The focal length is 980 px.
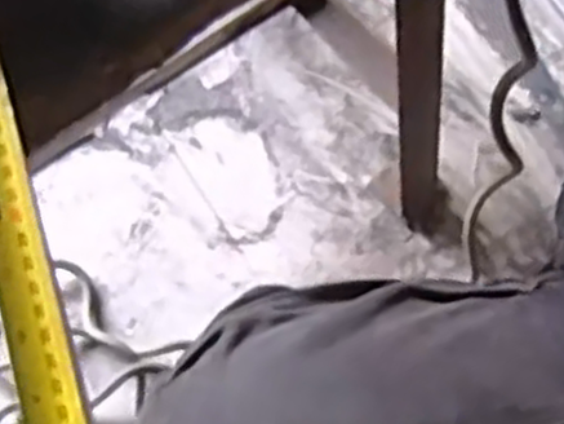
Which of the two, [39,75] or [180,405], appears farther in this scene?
[39,75]

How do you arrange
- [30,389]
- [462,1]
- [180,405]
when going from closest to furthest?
[180,405], [30,389], [462,1]

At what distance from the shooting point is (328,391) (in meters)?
0.304

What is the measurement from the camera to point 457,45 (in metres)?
0.873

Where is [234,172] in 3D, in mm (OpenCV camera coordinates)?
(-41, -34, 844)

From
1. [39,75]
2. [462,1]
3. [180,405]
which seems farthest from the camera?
[462,1]

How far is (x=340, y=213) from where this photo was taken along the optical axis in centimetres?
82.7

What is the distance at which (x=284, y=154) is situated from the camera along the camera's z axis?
847 millimetres

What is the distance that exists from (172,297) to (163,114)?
0.547 feet

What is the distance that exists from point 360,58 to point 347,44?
1.4 centimetres

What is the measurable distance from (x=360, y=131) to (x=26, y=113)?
46.7 centimetres

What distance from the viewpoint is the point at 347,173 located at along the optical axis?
2.750 ft

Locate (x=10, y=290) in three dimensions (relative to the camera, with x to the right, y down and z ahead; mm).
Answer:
(-103, 30, 377)

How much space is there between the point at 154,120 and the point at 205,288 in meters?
0.160

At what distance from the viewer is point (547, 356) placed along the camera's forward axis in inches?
12.51

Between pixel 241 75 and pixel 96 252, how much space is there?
203 millimetres

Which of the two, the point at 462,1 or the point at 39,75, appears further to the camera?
the point at 462,1

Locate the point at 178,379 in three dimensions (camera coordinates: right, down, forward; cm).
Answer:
(-3.5, 5.6, 33.2)

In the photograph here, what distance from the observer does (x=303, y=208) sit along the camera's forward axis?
83.0cm

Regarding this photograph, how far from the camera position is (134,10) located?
0.437m

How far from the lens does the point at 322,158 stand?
845 mm

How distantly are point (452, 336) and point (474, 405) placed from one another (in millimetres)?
27
